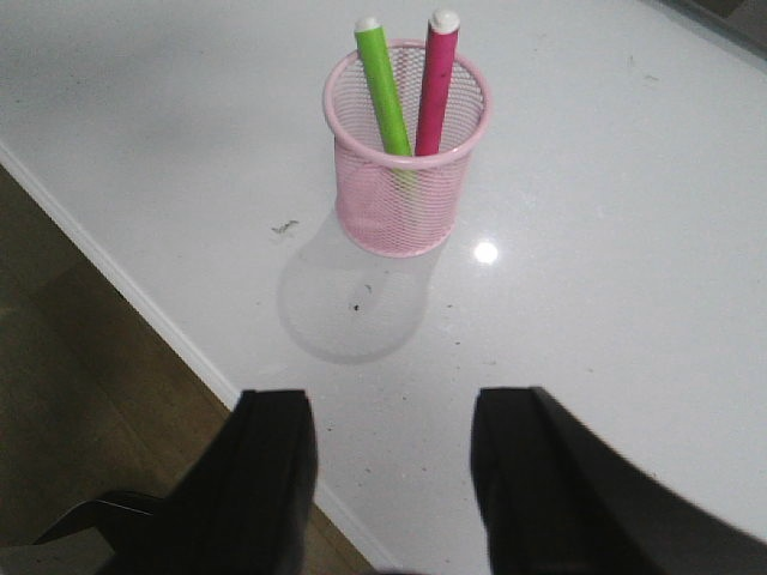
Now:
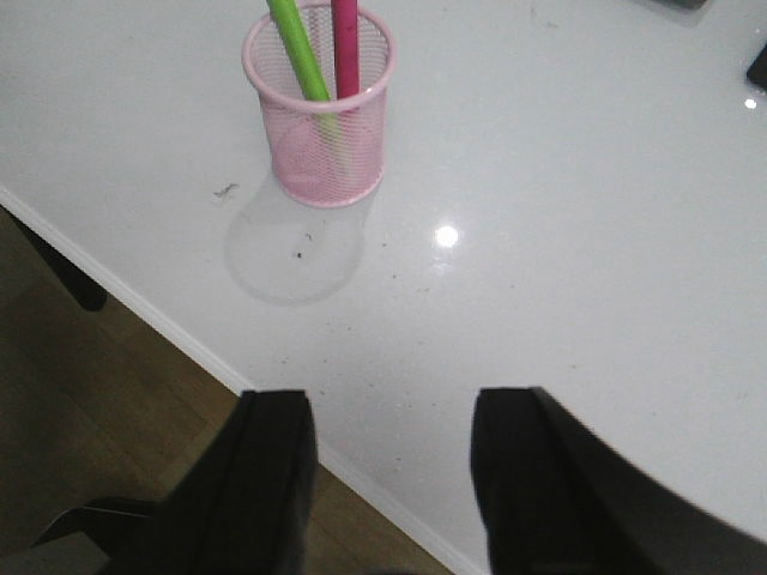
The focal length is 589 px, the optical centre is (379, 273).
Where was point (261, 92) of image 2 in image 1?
[338, 137]
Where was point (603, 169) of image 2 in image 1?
[698, 246]
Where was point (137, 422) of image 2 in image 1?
[161, 417]
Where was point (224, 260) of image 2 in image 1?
[276, 304]
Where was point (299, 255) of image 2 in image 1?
[355, 308]
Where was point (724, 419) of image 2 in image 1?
out of view
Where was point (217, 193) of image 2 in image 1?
[275, 229]
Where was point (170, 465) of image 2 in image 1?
[189, 465]
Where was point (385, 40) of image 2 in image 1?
[480, 91]
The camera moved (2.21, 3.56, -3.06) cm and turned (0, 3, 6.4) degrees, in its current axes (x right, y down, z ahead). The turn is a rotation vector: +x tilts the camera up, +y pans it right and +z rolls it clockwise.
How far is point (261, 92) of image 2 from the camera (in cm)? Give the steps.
Match in image 1: (338, 137)
Lens distortion: small
Without the rotation = (338, 137) rotated by (0, -3, -6.4) degrees = (292, 143)
Disparity in y = 143 - 92 = 51 px
Pixels from centre = 143 - 273 = -130 px
Depth = (focal length * move down - pixels from centre * move ahead) / disparity = (589 * 3.56 - (-130) * (-3.06)) / 51 = (2096.84 - 397.8) / 51 = 1699.04 / 51 = 33.3 cm
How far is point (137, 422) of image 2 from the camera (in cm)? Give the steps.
Match in image 1: (161, 417)
Lens distortion: small
Without the rotation = (161, 417) rotated by (0, -3, -6.4) degrees = (143, 446)
Disparity in y = 446 - 422 = 24 px
Pixels from centre = 446 - 273 = 173 px
Depth = (focal length * move down - pixels from centre * move ahead) / disparity = (589 * 3.56 - 173 * (-3.06)) / 24 = (2096.84 - (-529.38)) / 24 = 2626.22 / 24 = 109.4 cm
